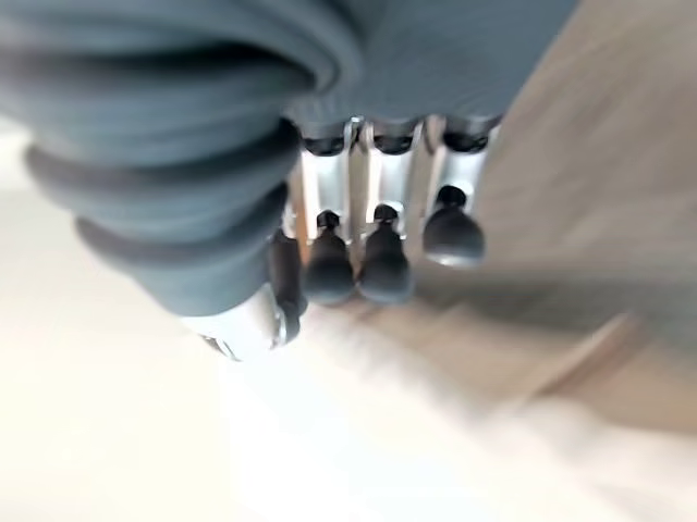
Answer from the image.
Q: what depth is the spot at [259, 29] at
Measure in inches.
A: 1.9 inches
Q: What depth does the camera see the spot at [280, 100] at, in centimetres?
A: 6.1 centimetres
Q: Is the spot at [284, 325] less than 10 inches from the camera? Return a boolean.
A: true
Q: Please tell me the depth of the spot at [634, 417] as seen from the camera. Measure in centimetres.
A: 18.2 centimetres
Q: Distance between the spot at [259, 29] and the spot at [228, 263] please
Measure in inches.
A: 1.9 inches
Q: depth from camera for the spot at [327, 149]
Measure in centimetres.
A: 12.1 centimetres
